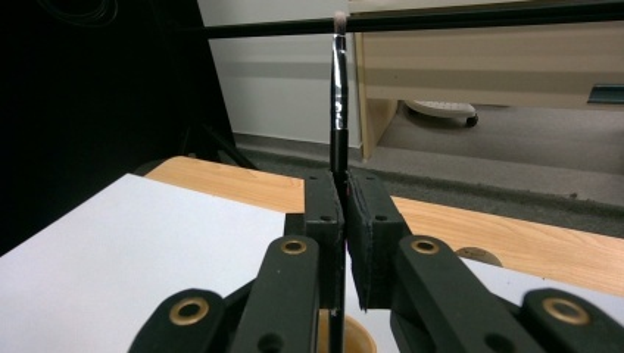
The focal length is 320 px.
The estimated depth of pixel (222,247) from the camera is 37.7 centimetres.
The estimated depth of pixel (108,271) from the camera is 36.9 centimetres.
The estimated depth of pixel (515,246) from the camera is 34.2 centimetres.
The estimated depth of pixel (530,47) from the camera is 107.2 centimetres.
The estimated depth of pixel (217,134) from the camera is 148.0 centimetres.
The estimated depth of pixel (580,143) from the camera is 146.9 centimetres.
